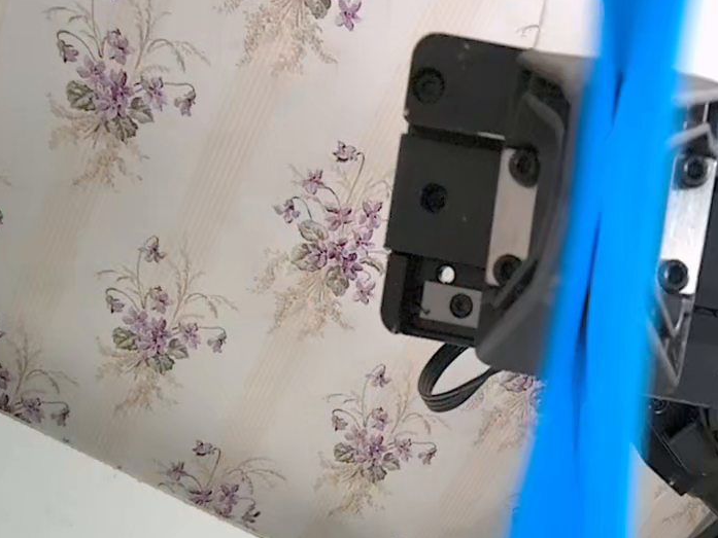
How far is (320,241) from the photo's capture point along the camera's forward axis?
713 mm

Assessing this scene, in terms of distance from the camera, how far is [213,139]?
0.711 meters

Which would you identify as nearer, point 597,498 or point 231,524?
point 597,498

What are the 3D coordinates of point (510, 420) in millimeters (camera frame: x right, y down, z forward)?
(157, 149, 718)

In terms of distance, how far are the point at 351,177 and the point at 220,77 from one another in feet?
0.426

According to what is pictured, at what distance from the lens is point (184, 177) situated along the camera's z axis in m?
0.728

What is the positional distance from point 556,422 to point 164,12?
0.682 metres

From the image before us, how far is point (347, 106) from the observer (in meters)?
0.670

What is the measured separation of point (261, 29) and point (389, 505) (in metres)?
0.459

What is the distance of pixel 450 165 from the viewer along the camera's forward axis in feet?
0.627

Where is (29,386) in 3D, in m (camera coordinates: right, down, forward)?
(-0.307, 0.116, 0.831)

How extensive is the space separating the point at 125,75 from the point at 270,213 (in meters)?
0.153

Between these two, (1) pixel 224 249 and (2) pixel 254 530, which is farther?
(2) pixel 254 530

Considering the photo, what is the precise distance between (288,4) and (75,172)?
24.6 centimetres

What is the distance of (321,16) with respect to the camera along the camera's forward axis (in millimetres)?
654

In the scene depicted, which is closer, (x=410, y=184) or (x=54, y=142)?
(x=410, y=184)

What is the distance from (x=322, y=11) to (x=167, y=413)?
1.346 feet

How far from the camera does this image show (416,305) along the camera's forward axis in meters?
0.198

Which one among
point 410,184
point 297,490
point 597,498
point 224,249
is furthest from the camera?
point 297,490

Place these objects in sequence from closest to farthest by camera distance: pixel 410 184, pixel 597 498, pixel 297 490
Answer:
pixel 597 498 < pixel 410 184 < pixel 297 490

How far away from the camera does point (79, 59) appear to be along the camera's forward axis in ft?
2.359

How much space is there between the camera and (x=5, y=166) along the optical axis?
76.6cm

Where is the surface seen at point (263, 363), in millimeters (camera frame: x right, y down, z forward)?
(-86, 92, 766)
